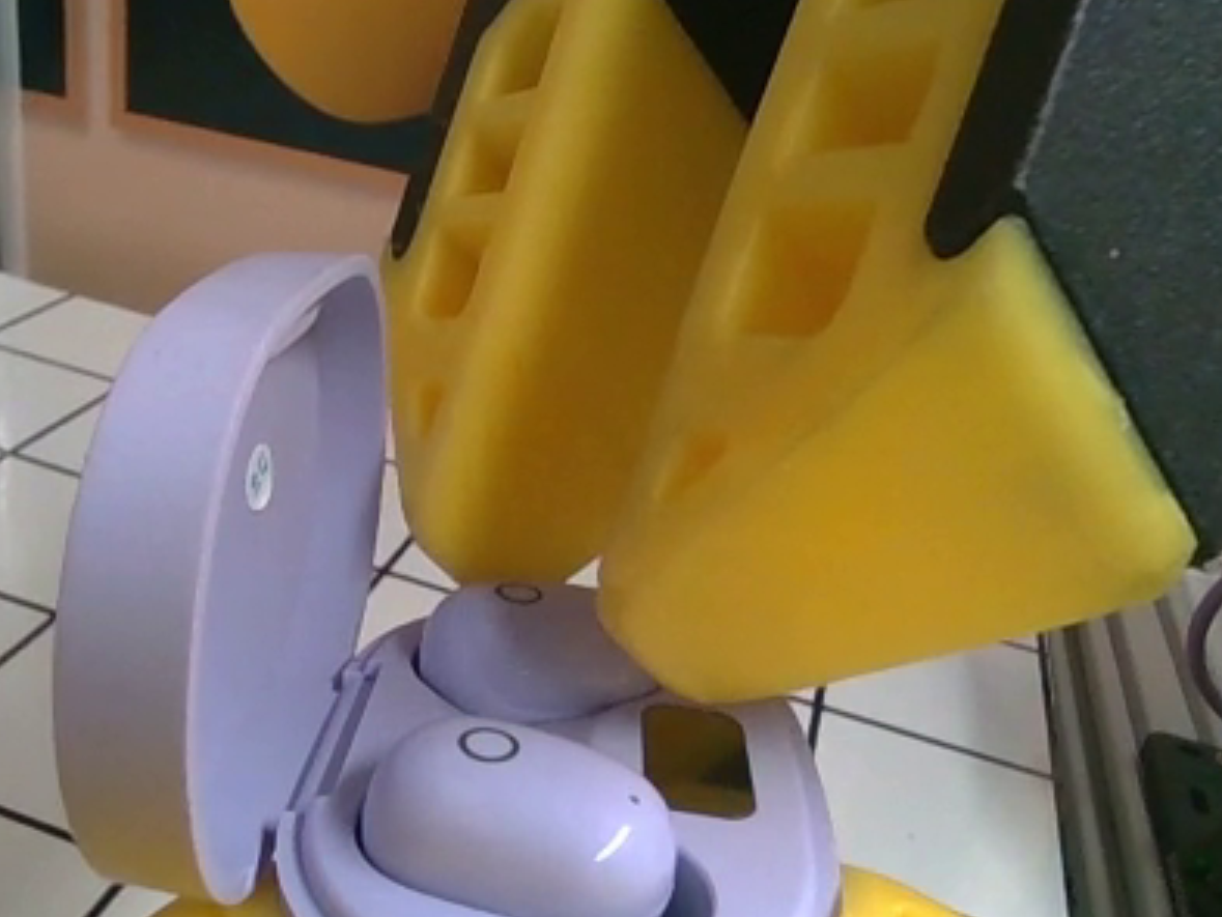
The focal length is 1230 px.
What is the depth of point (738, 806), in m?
0.091
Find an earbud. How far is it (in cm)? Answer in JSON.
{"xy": [505, 819], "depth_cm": 7.8}
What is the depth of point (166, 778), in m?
0.065
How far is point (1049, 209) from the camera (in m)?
0.071
